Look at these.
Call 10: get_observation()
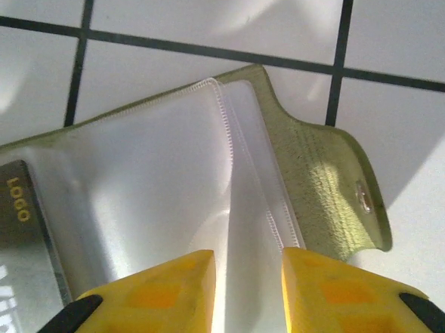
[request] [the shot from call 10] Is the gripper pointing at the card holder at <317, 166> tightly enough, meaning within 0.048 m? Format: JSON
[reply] {"value": true}
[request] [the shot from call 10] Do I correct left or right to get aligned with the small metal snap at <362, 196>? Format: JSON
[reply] {"value": "right"}
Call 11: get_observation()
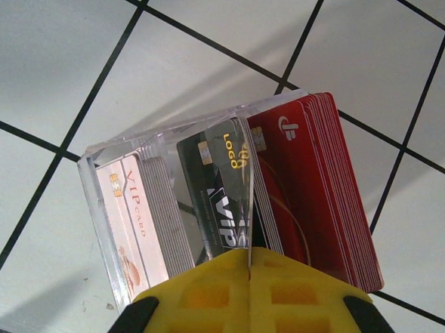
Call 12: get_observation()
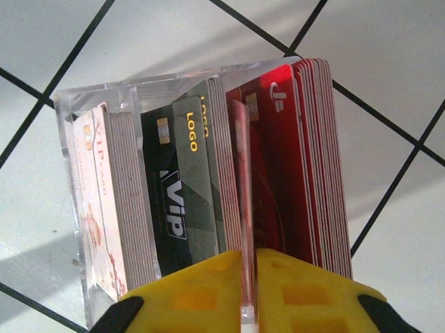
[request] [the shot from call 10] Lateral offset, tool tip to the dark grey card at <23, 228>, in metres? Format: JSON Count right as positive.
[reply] {"right_m": -0.079}
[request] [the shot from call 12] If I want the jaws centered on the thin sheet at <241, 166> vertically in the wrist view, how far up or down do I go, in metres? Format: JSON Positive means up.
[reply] {"up_m": 0.021}
